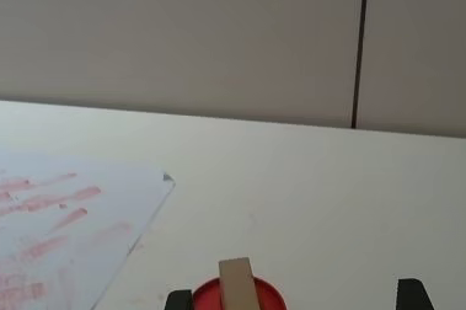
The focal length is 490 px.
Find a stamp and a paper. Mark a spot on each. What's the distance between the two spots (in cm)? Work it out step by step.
Stamp: pixel (240, 303), depth ≈ 26.0 cm
Paper: pixel (12, 249), depth ≈ 34.9 cm
Gap in the image plane ≈ 17.3 cm
Depth gap = 34.9 - 26.0 = 8.9 cm
Distance = √(gap in the image plane² + depth gap²) = √(17.3² + 8.9²) = 19.5 cm
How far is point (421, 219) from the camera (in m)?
0.382
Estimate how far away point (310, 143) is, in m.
0.464
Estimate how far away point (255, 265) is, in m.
0.344
